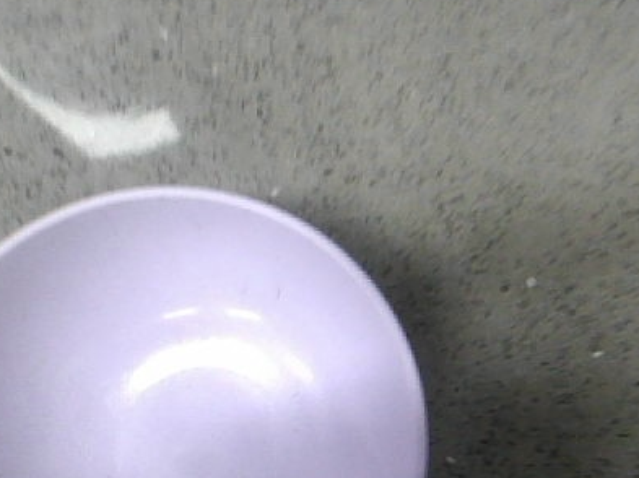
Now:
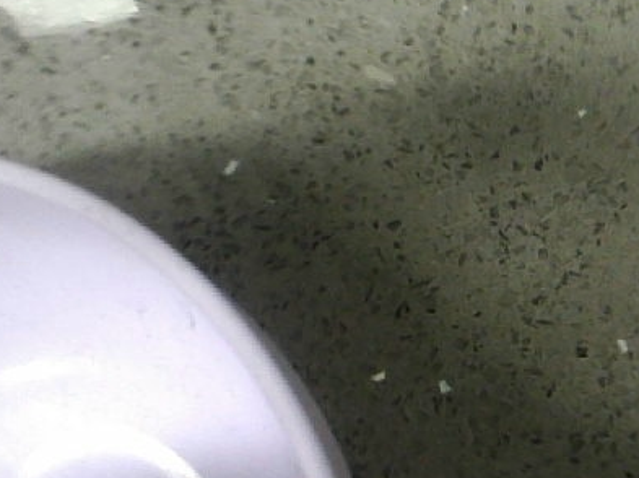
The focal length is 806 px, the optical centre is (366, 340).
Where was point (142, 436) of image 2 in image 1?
[226, 341]
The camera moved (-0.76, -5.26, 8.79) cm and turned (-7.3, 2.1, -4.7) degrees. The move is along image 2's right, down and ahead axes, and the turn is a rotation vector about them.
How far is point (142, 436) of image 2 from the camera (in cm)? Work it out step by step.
In image 1: (226, 341)
Lens distortion: small
Corrected for the turn = (226, 341) rotated by (7.3, -2.1, 4.7) degrees = (199, 225)
Shift in y = 225 - 436 = -211 px
Pixels from centre = 225 - 340 = -115 px
Depth = (focal length * move down - pixels from centre * move ahead) / shift = (806 * (-5.26) - (-115) * 8.79) / (-211) = (-4239.56 - (-1010.85)) / (-211) = -3228.71 / (-211) = 15.3 cm
